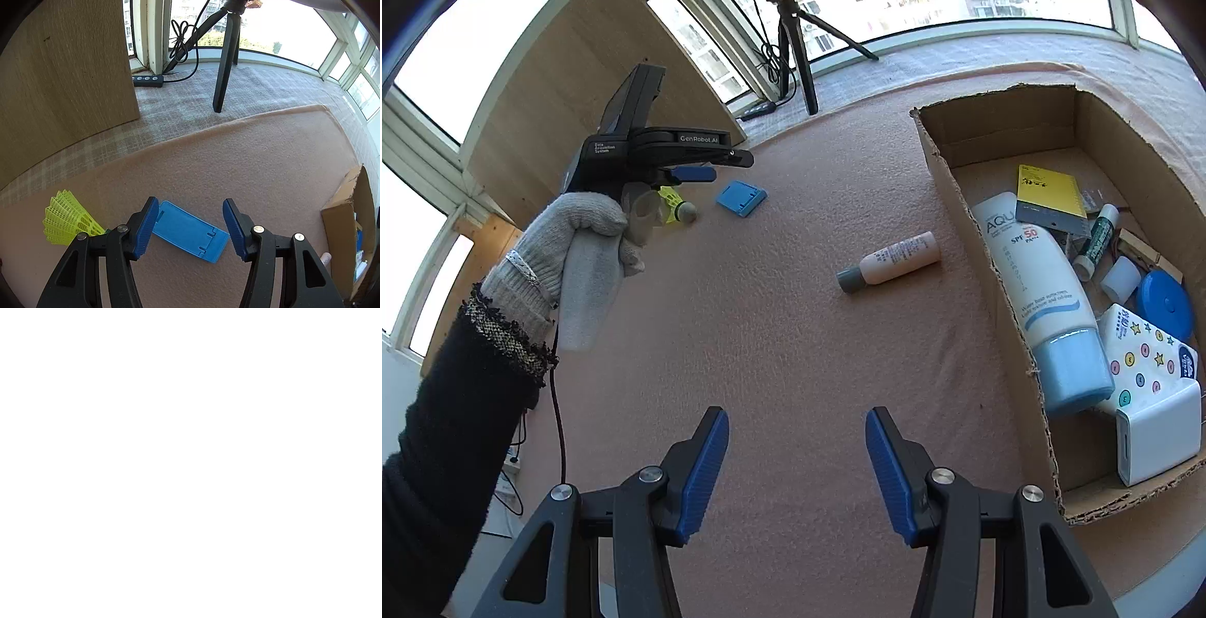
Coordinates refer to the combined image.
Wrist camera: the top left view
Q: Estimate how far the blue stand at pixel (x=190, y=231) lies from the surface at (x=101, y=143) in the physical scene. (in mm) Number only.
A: 152
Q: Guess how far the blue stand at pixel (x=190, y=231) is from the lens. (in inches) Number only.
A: 5.3
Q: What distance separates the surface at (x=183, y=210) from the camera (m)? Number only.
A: 0.141
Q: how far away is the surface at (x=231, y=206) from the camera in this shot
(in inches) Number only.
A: 3.9
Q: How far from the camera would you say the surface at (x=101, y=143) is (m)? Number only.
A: 0.163
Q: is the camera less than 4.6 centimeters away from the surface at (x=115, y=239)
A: no
